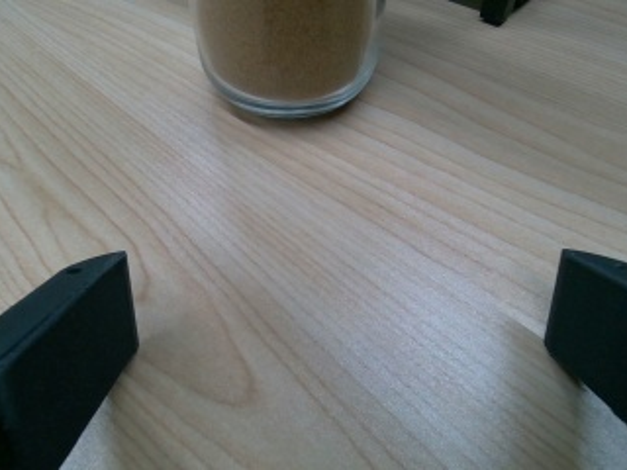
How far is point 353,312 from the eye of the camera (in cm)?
12.4

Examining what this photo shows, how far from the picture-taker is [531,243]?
13.9cm

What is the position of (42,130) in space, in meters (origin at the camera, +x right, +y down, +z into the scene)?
(-0.108, -0.042, 0.165)

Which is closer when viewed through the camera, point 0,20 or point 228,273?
point 228,273

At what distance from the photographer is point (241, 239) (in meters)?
0.138

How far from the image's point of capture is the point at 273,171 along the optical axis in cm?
15.6

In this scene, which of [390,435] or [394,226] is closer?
[390,435]

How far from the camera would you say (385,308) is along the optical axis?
0.125 m

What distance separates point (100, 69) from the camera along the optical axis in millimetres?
190

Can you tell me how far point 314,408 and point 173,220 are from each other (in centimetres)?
7.6

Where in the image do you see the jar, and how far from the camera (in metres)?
(285, 51), 0.140 metres

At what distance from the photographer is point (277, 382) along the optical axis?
11.1 centimetres

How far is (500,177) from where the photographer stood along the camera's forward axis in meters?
0.157

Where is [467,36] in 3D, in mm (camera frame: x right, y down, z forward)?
(77, -99, 214)

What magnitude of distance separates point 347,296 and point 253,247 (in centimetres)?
3.4

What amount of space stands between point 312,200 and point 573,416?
9.6 centimetres

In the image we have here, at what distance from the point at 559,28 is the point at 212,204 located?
0.200 meters
